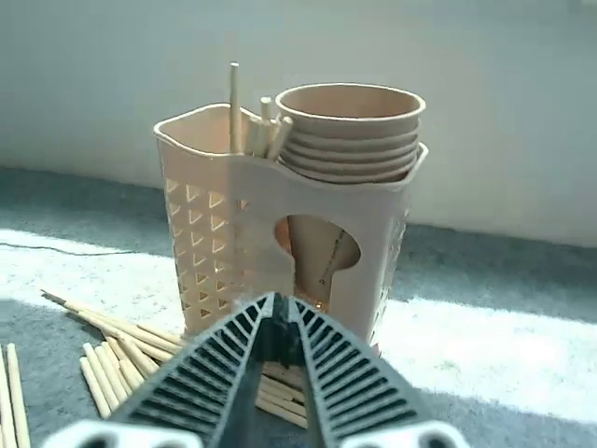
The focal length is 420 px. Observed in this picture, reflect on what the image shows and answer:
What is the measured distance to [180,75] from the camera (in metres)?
0.449

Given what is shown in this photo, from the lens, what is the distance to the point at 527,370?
308mm

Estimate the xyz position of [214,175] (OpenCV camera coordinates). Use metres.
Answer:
(-0.052, -0.027, 0.229)

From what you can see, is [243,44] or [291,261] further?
[243,44]

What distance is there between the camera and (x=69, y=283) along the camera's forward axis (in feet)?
1.178

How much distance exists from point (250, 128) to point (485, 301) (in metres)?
0.272

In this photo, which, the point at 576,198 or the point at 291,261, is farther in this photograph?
the point at 576,198

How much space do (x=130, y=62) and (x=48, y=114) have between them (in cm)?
13.7

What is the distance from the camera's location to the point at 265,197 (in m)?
0.221

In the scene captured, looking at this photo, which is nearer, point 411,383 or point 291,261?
point 291,261

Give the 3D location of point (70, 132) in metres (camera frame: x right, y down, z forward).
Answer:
(-0.288, -0.112, 0.510)

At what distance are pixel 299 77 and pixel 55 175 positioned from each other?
13.39 inches

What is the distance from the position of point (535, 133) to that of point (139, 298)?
39.8 cm

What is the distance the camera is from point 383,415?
0.268ft

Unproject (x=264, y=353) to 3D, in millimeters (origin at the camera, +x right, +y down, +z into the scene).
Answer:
(-12, 35, 116)

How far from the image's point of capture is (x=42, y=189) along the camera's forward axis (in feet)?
1.636

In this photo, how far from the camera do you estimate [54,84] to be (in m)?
0.482

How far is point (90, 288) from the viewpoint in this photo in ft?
1.164

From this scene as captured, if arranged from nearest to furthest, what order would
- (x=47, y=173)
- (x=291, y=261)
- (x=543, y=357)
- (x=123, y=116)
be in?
(x=291, y=261)
(x=543, y=357)
(x=123, y=116)
(x=47, y=173)

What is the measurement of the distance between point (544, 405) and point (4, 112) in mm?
632

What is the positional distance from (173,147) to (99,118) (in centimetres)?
32.0

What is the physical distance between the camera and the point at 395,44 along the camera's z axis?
395 mm

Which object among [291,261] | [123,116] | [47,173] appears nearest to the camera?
[291,261]
